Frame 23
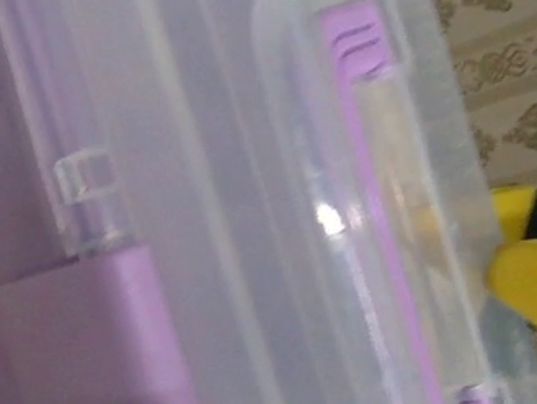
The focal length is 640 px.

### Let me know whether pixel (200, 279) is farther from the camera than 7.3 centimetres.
Yes.

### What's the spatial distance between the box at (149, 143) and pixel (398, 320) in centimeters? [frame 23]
6.7

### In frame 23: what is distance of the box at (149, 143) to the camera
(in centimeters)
13.0

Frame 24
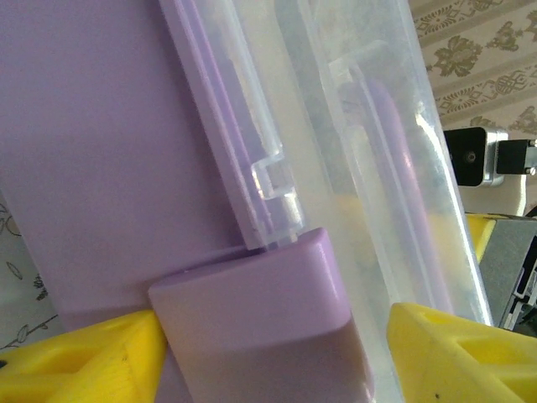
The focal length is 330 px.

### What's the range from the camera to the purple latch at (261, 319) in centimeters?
8.4

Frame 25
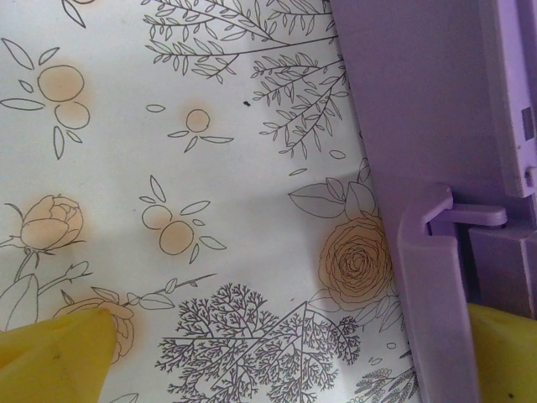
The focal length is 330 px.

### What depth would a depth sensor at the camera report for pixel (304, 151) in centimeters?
13.0

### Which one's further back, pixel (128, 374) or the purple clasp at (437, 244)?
pixel (128, 374)

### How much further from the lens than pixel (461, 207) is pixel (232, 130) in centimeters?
2.8

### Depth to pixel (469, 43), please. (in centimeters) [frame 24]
54.3

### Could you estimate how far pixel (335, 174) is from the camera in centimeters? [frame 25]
13.5

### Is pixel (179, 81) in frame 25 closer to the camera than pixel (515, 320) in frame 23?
Yes.

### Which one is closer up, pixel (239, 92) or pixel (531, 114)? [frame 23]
pixel (239, 92)

